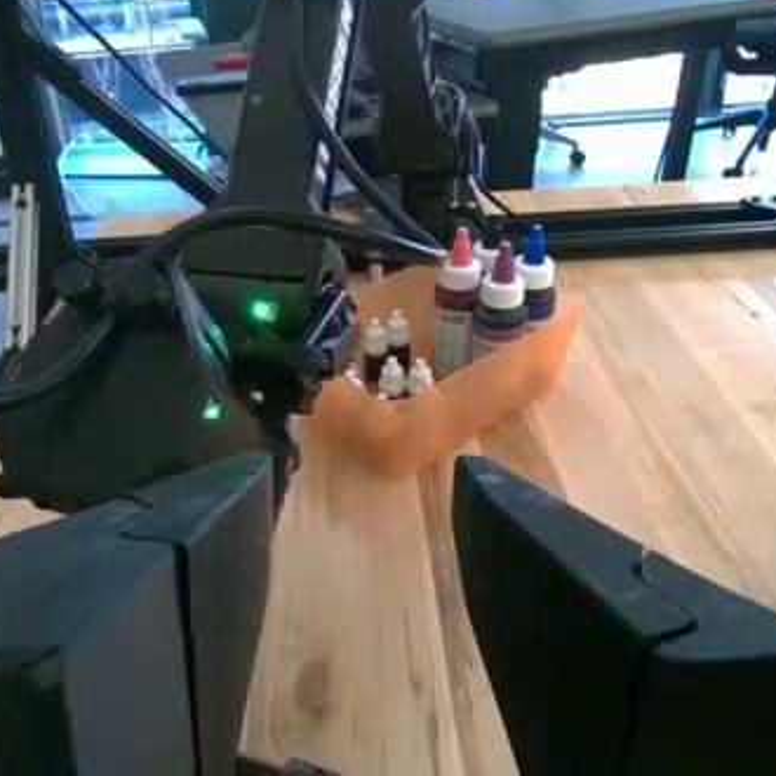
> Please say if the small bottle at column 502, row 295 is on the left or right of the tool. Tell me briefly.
My answer: right.
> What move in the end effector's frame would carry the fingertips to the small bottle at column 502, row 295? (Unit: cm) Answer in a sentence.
Go 11.8 centimetres to the right, 8.2 centimetres down and 37.7 centimetres forward.
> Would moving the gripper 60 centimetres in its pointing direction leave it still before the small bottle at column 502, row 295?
Nope.
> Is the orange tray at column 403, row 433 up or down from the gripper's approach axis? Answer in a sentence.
In gripper coordinates, the vertical direction toward the orange tray at column 403, row 433 is down.
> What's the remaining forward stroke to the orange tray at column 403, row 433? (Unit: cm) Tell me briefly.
32.7 centimetres from the fingertips.
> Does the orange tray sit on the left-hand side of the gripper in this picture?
Nope.
